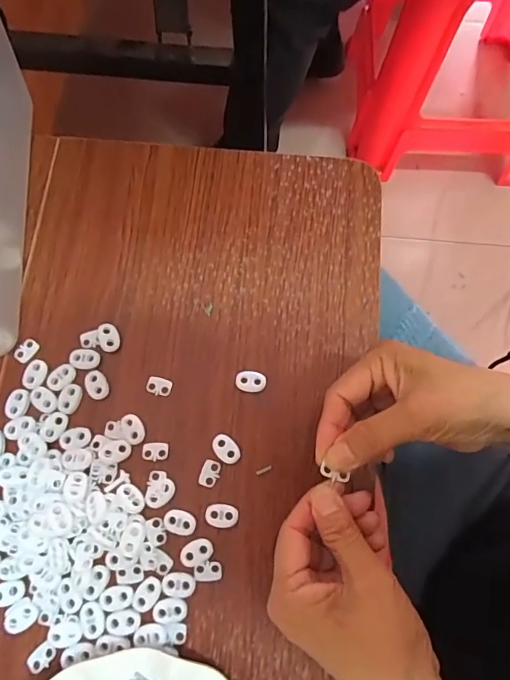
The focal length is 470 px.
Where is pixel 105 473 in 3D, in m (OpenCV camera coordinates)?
(-0.108, 0.096, 0.339)

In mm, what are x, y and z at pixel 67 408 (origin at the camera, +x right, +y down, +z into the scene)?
(-140, 51, 352)

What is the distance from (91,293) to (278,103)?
0.592 metres

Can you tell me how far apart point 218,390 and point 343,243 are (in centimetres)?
16.3

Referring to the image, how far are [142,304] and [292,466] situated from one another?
174 mm

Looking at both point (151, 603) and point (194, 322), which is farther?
point (194, 322)

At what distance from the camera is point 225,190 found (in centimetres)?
41.0

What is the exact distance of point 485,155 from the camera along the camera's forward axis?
0.939m

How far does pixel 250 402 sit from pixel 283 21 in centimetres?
58.1

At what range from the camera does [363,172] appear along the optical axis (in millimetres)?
414

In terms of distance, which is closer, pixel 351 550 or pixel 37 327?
pixel 351 550

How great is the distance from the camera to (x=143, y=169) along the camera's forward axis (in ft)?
1.360

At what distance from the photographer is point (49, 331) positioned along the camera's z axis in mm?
373

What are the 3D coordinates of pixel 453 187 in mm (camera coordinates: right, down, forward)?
(425, -325, 1002)

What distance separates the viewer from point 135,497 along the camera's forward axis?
331mm

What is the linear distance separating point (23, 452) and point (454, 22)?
82.2 centimetres

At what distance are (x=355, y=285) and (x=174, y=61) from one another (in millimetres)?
305

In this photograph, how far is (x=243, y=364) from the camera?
0.359 m

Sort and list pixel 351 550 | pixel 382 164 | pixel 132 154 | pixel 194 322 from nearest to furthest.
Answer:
pixel 351 550 → pixel 194 322 → pixel 132 154 → pixel 382 164

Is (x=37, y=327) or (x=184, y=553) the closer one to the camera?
(x=184, y=553)

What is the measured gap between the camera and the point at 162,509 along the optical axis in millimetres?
331

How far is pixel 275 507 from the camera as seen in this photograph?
0.330 m

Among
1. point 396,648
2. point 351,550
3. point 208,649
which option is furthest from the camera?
point 208,649
